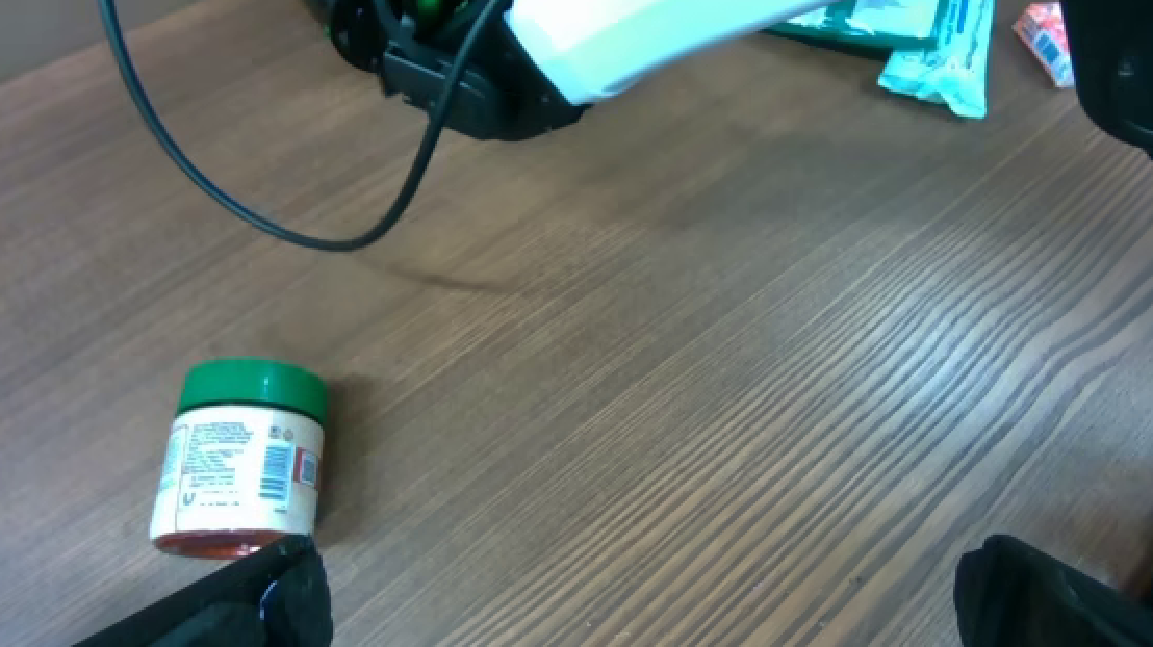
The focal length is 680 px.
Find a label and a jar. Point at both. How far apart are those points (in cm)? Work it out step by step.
Label: pixel (242, 448), depth ≈ 30.2 cm
Jar: pixel (238, 494), depth ≈ 29.4 cm
Gap in the image plane ≈ 1.9 cm
Depth gap = 30.2 - 29.4 = 0.8 cm
Straight-line distance = √(gap in the image plane² + depth gap²) = √(1.9² + 0.8²) = 2.1 cm
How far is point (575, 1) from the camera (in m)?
0.25
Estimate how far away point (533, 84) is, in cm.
28.1
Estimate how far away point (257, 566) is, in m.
0.08
